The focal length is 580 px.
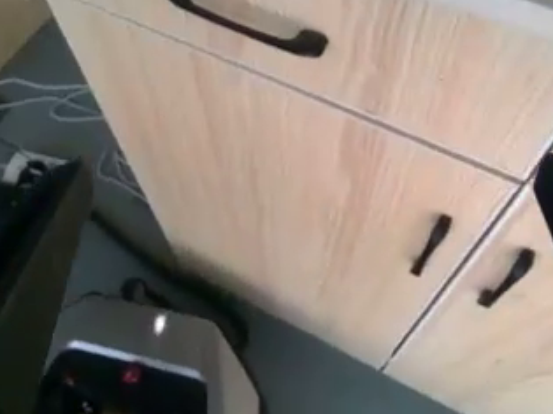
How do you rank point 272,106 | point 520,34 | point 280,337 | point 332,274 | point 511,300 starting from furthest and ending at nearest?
1. point 280,337
2. point 332,274
3. point 511,300
4. point 272,106
5. point 520,34

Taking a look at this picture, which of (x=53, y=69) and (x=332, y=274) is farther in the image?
(x=53, y=69)

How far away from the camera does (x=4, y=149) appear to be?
4.522 feet

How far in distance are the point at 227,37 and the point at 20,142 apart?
3.629 ft

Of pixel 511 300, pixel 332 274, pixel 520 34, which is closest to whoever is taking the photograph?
pixel 520 34

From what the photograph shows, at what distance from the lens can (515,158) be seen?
0.418 m

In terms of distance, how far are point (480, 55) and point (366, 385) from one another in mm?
914

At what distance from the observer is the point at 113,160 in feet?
4.411

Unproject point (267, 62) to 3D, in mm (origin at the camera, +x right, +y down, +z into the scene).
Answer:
(-7, -115, 456)

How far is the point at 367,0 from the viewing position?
34.4 cm

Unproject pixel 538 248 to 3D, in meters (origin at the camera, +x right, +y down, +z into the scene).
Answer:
(0.236, 0.038, 0.516)

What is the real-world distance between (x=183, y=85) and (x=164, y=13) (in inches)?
4.16

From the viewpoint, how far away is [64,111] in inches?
55.22

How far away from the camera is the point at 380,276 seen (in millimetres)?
780

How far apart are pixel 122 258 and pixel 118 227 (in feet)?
0.246

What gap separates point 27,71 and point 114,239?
0.534 metres

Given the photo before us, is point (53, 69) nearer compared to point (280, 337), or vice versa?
point (280, 337)

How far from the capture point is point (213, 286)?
4.121ft

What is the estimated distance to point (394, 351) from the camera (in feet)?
3.363

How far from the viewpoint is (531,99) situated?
0.354m

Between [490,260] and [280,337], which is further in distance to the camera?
[280,337]

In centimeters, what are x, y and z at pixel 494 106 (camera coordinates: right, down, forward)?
(14.3, -6.6, 37.6)

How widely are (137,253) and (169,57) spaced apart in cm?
80.7
